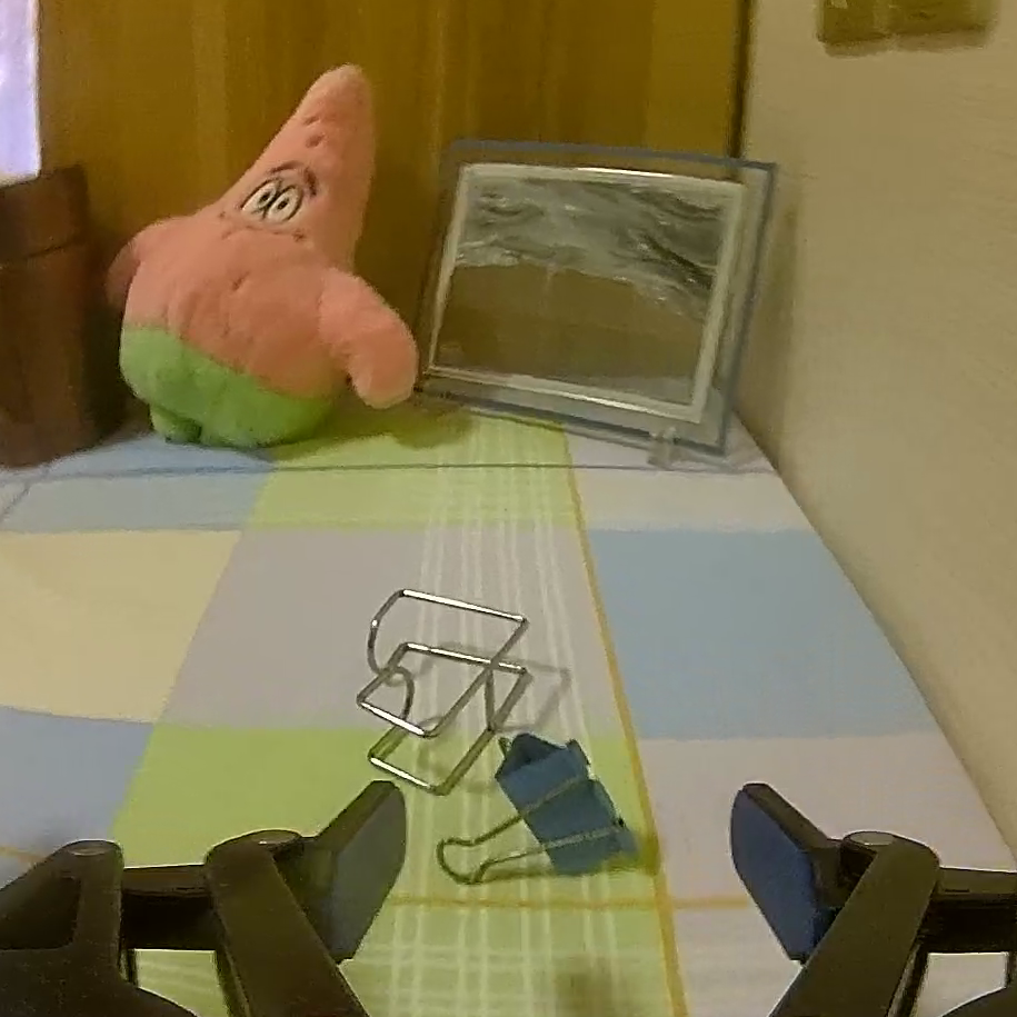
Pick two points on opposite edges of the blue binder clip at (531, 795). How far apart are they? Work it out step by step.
Physical size ≈ 3.4 cm
Edges: (526, 733), (537, 853)
Size in pixels = √((537 - 526)² + (853 - 733)²) = 121 px
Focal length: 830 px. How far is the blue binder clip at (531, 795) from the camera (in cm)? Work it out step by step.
Distance = focal length · physical size / size in pixels = 830 · 3.4 / 121 = 23.3 cm
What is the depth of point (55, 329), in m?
0.443
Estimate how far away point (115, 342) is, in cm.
49.4
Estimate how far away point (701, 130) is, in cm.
50.0
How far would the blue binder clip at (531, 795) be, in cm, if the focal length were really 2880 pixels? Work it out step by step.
Distance = focal length · physical size / size in pixels = 2880 · 3.4 / 121 = 80.9 cm
